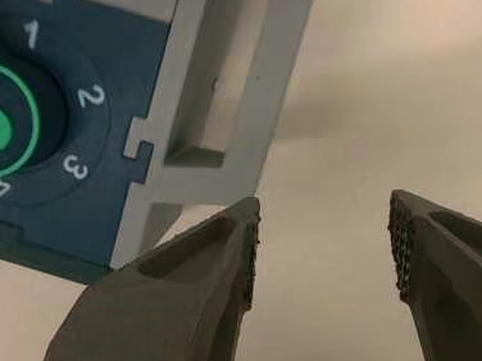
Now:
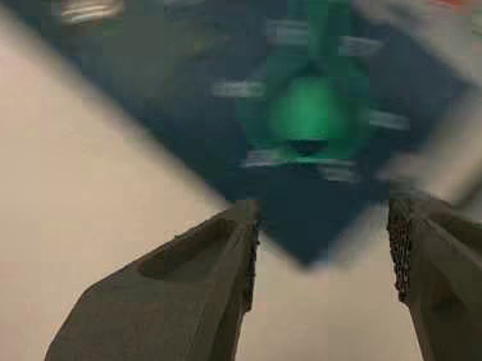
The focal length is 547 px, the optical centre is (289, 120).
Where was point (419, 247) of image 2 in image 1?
on the gripper
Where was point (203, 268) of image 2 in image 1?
on the gripper
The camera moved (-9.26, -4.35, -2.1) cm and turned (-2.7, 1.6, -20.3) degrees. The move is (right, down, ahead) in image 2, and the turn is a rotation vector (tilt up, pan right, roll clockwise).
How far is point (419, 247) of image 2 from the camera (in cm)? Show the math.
Match in image 1: it moves with the camera, so can't triangulate
Depth by eye ≈ 11.3 cm
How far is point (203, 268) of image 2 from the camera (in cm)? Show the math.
Match in image 1: it moves with the camera, so can't triangulate
Depth by eye ≈ 9.3 cm
